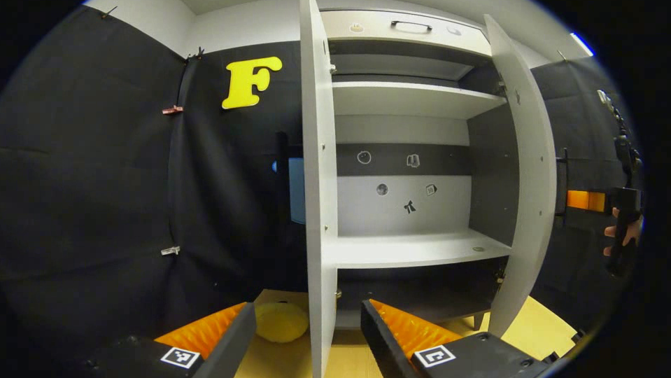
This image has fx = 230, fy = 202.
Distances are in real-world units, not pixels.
**Question:** The spot at (159, 115) from the spot at (185, 131), distance? Tell me briefly.
**Answer:** I get 16.4 centimeters.

**Question:** The spot at (145, 100) from the spot at (348, 166), distance? Tell me briefly.
**Answer:** I get 89.0 centimeters.

**Question:** The spot at (185, 75) from the spot at (260, 106), distance? Tell me briefly.
**Answer:** I get 50.4 centimeters.

**Question:** Which one is farther, camera-wise: the spot at (348, 166) or the spot at (401, 249)? Tell me briefly.
**Answer:** It would be the spot at (348, 166).

**Question:** depth from camera for the spot at (185, 75)
Tell me briefly.
**Answer:** Its depth is about 81.6 centimeters.

**Question:** What distance is the spot at (260, 106) from the camera at? Tell me briefly.
**Answer:** Estimated at 88.9 centimeters.

**Question:** Tell me the distance between the camera and the spot at (185, 131). Tell me briefly.
**Answer:** It's roughly 83.7 centimeters from the lens.

**Question:** The spot at (145, 100) is how far from the camera? Tell me briefly.
**Answer:** It's about 59.6 centimeters away.

